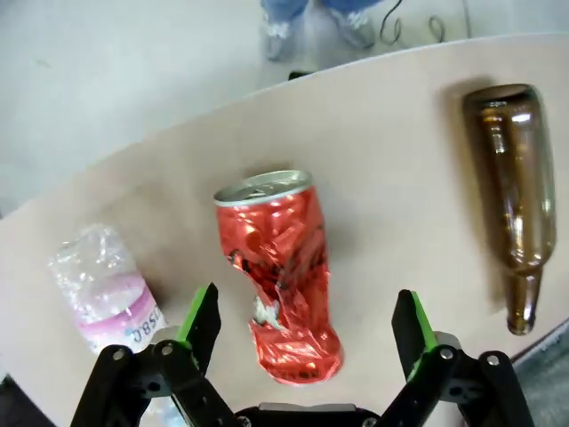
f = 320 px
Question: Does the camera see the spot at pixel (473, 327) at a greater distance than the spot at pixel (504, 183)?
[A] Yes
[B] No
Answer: A

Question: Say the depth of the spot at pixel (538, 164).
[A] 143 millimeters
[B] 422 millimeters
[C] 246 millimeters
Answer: A

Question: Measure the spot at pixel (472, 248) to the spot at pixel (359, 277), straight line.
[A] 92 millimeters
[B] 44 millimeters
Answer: A

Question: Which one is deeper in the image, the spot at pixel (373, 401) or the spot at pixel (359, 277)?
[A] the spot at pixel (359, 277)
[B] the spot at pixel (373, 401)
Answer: B

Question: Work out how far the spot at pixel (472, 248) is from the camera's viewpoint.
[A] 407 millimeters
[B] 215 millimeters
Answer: B

